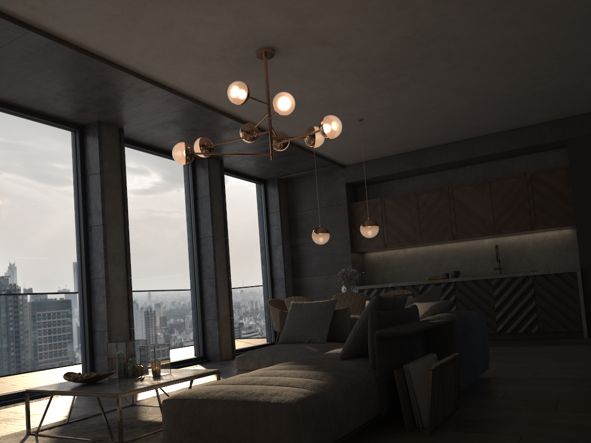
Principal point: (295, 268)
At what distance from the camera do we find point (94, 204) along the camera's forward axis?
584 centimetres

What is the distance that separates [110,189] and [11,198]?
1071 millimetres

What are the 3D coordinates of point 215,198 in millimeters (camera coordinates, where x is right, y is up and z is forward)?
(-1192, 1037, 7603)

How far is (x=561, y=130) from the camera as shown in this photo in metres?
7.13

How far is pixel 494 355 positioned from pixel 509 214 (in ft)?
8.83

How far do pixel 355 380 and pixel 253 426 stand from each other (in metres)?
0.70

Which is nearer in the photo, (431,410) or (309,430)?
(309,430)

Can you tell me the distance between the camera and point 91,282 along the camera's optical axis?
19.1 feet

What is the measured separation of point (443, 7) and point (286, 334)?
3119 mm

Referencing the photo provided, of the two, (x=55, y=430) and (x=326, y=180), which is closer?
(x=55, y=430)

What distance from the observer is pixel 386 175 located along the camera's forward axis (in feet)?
27.9

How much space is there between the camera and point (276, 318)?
6.87 metres

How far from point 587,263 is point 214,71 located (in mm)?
5467

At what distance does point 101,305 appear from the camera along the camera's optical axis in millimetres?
5739

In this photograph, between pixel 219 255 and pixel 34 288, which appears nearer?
pixel 34 288

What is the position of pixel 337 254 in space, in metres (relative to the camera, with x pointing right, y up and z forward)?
(0.74, 0.24, 8.86)

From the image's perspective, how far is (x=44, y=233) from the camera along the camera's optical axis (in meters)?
5.46

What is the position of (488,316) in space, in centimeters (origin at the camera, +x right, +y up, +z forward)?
(284, -72, 749)

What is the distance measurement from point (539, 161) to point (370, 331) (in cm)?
598

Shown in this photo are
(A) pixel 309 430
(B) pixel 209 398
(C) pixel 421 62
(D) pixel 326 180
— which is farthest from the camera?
(D) pixel 326 180

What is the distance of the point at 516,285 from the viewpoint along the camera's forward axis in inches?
288

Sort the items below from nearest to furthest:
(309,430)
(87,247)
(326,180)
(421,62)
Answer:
1. (309,430)
2. (421,62)
3. (87,247)
4. (326,180)

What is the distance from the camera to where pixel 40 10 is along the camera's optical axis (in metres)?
3.77
